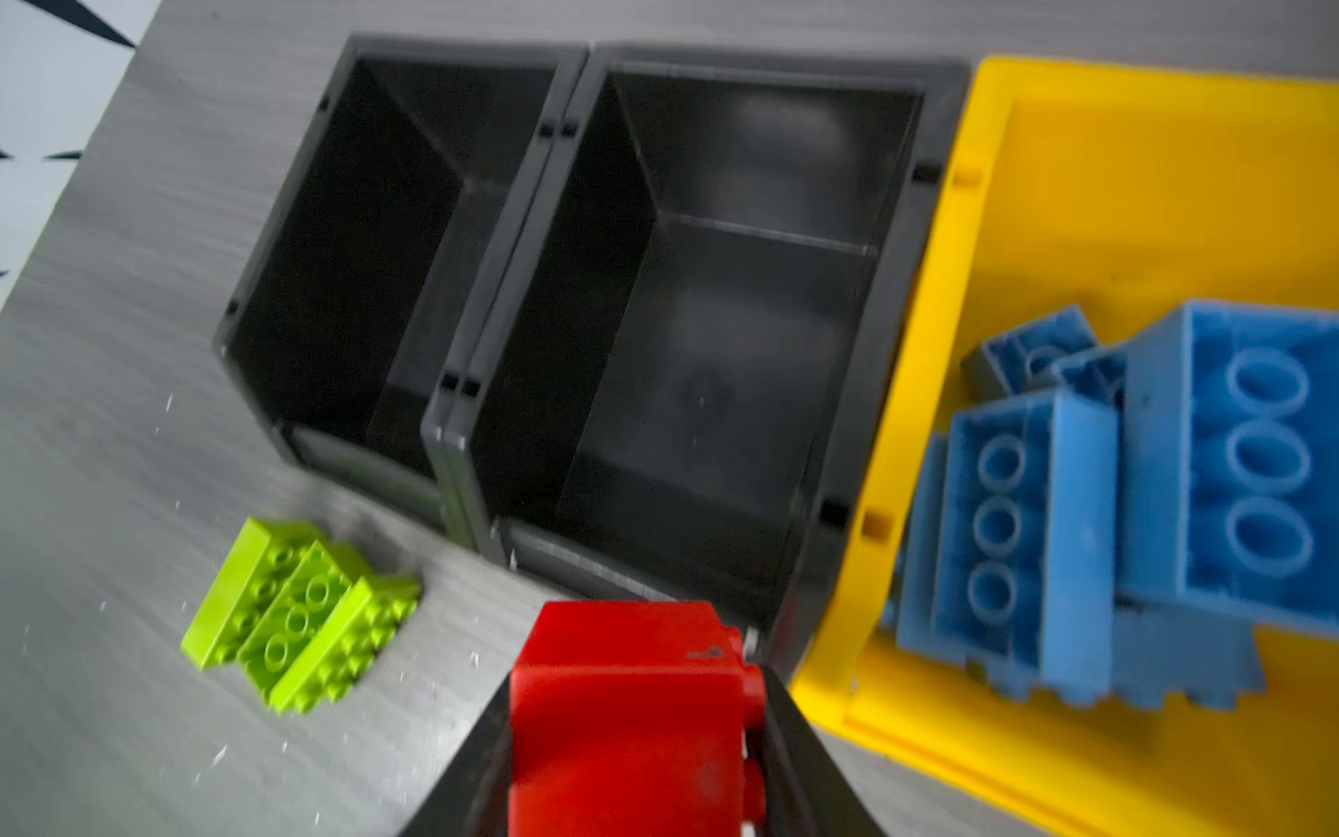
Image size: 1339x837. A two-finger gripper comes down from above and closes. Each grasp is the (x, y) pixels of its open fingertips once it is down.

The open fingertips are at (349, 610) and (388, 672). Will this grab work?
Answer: Yes

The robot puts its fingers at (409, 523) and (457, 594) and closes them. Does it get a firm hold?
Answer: No

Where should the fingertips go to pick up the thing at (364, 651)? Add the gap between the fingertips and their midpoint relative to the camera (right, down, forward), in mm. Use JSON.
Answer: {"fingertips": [[319, 716], [422, 571]], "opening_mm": 80, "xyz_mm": [-131, 98, 222]}

